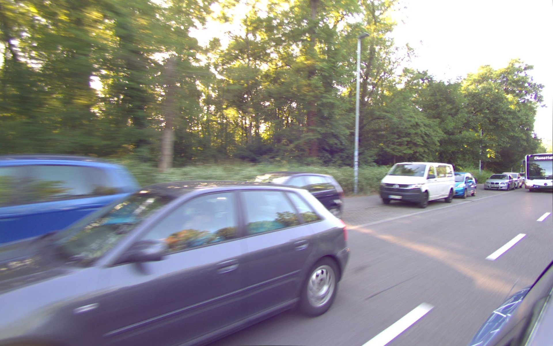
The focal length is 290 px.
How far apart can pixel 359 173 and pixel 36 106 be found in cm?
1551

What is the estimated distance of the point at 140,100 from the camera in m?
12.3

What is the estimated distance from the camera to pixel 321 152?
62.3 feet

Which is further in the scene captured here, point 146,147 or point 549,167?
point 549,167

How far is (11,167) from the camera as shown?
369 cm

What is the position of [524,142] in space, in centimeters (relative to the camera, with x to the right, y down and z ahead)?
(3620, -383, 4112)

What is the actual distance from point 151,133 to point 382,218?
9.53m

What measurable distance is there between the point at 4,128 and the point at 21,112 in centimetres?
104

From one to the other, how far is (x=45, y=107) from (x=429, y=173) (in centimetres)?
1606

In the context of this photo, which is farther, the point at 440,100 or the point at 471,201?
the point at 440,100

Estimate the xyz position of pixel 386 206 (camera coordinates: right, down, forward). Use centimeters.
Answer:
(474, 148, 1197)

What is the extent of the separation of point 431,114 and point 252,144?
53.9 ft

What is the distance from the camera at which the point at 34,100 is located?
10199 millimetres

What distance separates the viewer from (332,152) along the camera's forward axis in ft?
68.1

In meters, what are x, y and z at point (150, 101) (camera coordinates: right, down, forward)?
(-5.34, -2.89, 12.48)

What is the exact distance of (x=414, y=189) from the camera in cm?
1189

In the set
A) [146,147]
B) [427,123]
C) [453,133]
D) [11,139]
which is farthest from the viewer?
[453,133]

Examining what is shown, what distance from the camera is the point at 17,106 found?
1022 cm

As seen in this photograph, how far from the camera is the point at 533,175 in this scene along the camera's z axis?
74.0ft

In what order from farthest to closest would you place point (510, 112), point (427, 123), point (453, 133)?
1. point (510, 112)
2. point (453, 133)
3. point (427, 123)

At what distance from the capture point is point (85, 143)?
1054 cm

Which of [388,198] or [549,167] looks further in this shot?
[549,167]

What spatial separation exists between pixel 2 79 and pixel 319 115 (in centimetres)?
1454
